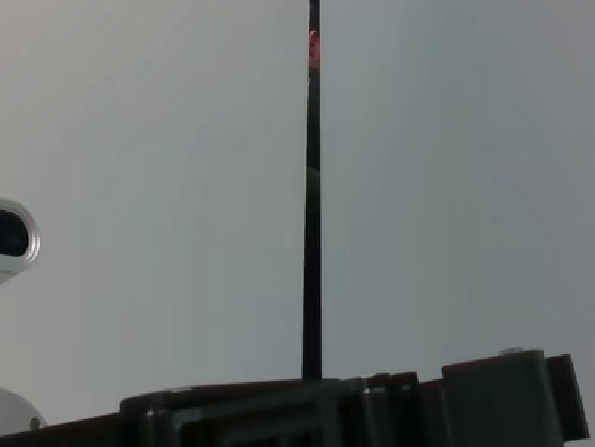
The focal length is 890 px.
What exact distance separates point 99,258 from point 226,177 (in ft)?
0.475

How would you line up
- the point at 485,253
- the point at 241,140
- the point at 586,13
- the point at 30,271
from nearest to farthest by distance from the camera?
the point at 586,13 → the point at 485,253 → the point at 30,271 → the point at 241,140

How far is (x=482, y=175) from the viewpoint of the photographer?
67.3 centimetres

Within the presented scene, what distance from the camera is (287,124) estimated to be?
34.90 inches

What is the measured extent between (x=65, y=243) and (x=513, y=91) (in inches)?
15.56

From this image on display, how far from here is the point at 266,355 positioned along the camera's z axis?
0.867 meters

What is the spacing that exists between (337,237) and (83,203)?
243 mm

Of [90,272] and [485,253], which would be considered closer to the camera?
[485,253]

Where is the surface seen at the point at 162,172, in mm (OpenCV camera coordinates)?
(-124, -46, 816)

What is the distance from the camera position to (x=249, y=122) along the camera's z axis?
864 millimetres

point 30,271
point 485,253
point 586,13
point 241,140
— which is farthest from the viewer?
point 241,140

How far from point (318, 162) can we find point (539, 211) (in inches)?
12.94

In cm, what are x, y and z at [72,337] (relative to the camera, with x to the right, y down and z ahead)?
(-19.4, 9.9, 77.6)

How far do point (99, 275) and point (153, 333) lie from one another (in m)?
0.073

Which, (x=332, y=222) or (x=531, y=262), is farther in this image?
(x=332, y=222)

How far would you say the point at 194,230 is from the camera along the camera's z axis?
83.2 cm

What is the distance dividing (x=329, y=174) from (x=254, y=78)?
0.119m

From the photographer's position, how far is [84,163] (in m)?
0.781

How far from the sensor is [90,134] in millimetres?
784

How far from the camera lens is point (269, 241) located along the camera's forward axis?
87.3cm

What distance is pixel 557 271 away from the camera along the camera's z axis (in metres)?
0.597

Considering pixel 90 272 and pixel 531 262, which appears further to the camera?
pixel 90 272

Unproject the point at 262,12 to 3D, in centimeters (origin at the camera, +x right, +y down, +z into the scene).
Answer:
(-3.4, -20.7, 87.4)
